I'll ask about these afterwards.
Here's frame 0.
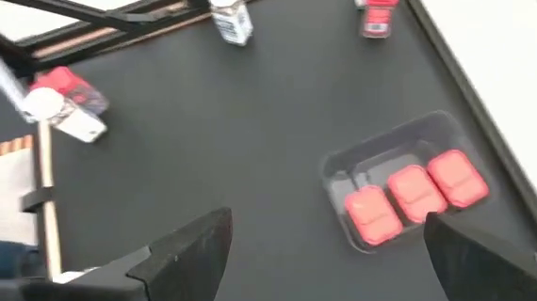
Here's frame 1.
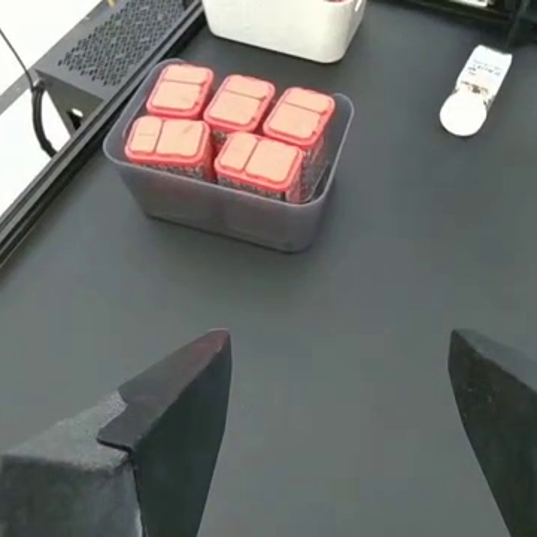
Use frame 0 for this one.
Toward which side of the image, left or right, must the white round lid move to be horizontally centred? Right.
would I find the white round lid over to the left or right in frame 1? Right.
